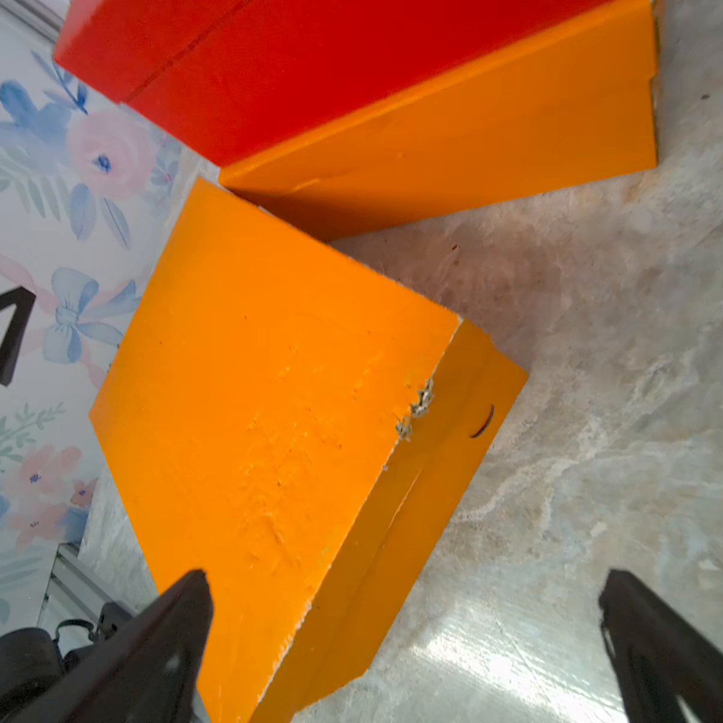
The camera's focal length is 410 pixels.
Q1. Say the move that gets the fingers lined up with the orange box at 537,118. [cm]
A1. Right by 7.0 cm, up by 10.1 cm

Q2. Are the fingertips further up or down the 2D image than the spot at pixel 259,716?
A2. Up

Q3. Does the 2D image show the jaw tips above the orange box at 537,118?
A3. No

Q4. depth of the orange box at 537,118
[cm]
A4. 24.3 cm

